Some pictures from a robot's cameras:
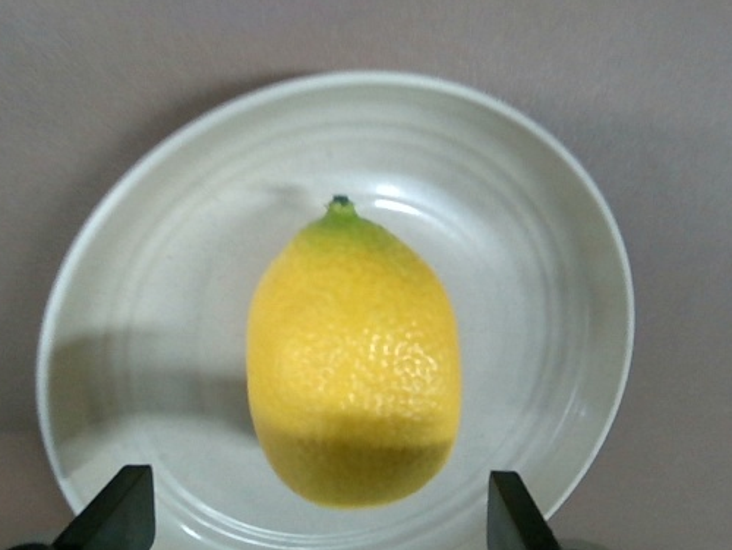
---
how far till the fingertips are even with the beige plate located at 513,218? 3.6 centimeters
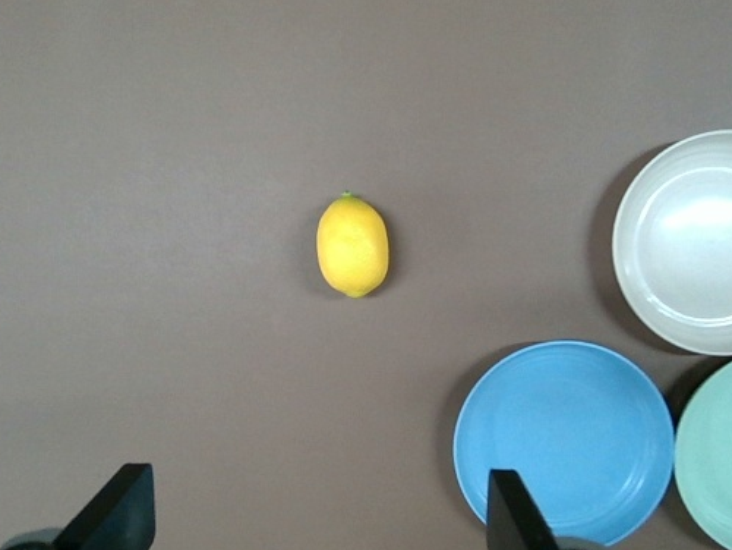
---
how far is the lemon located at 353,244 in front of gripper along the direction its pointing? 32.3 centimeters
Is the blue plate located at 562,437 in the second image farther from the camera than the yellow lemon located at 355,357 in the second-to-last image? yes
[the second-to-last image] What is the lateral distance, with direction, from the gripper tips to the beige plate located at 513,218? 6.3 centimeters to the right
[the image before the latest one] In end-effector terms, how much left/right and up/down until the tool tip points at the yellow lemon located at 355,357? 1.0 centimeters to the right / 4.6 centimeters up
